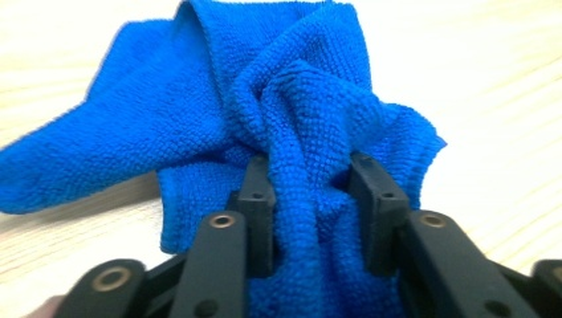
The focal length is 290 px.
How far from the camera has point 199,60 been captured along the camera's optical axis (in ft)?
0.372

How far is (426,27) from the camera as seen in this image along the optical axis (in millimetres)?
181

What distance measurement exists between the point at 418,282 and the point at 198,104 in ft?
0.276

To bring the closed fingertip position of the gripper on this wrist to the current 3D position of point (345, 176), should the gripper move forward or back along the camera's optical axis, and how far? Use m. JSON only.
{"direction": "back", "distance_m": 0.021}

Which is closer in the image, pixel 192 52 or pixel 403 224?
pixel 403 224

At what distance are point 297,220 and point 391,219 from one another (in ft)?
0.081

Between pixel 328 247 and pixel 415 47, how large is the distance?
0.471 feet

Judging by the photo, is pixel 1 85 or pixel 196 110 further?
pixel 1 85

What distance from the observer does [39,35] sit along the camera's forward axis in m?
0.147

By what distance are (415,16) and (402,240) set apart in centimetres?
17.0

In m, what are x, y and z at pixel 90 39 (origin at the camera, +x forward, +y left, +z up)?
(0.149, 0.100, 0.063)

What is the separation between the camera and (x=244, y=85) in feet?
0.318

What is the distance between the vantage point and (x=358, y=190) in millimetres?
85

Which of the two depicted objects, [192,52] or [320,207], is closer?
[320,207]

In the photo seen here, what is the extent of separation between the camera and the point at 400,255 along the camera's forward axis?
0.072 m

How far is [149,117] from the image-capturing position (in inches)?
3.73

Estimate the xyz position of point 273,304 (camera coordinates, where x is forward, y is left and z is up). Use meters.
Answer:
(0.074, 0.002, -0.037)

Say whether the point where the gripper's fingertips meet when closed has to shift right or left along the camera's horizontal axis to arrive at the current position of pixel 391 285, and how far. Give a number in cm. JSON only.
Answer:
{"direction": "right", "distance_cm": 2.0}

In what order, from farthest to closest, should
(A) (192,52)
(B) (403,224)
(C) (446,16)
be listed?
(C) (446,16) → (A) (192,52) → (B) (403,224)

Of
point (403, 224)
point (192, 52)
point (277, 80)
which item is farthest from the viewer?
point (192, 52)

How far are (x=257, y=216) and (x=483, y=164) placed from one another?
4.88 inches

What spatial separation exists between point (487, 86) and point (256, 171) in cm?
15.3

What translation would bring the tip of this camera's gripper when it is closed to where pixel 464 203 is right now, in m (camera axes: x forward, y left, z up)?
(0.015, -0.073, -0.012)

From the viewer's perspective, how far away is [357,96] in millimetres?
92

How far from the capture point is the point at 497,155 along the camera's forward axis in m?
0.142

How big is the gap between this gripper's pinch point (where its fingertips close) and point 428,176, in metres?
0.062

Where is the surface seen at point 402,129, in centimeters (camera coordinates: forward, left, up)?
(10.2, -4.3, 1.1)
